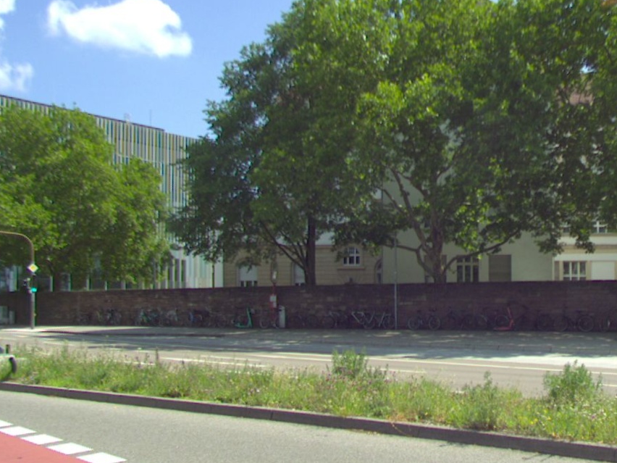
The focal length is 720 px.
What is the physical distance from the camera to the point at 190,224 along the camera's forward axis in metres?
39.6

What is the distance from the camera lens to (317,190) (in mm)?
35439

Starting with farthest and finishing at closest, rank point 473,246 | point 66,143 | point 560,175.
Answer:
point 66,143, point 473,246, point 560,175

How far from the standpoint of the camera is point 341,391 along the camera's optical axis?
8.32 metres

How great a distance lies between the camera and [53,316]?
5400 centimetres

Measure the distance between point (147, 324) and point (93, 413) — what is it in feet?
122

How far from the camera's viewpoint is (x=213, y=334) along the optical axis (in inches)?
1510

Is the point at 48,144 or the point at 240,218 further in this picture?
the point at 48,144

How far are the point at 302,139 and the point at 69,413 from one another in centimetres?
2475

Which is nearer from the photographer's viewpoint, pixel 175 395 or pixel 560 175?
pixel 175 395

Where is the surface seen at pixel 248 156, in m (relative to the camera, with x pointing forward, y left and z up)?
(35.29, 2.68, 3.41)

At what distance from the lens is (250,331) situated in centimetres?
3944

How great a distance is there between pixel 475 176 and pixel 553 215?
1025 centimetres

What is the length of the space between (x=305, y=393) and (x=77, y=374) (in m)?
4.91

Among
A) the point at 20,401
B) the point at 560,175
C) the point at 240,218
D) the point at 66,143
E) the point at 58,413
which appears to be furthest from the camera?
the point at 66,143

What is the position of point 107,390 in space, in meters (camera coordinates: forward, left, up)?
(10.69, 2.80, -2.21)

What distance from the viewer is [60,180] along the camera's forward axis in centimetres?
5659

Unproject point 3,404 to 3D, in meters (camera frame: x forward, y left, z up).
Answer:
(10.49, 4.11, -2.32)

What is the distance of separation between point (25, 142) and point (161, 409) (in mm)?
51169

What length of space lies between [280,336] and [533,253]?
1799 cm

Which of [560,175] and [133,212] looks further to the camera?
[133,212]

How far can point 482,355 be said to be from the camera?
72.2 ft

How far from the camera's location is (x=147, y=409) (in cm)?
950
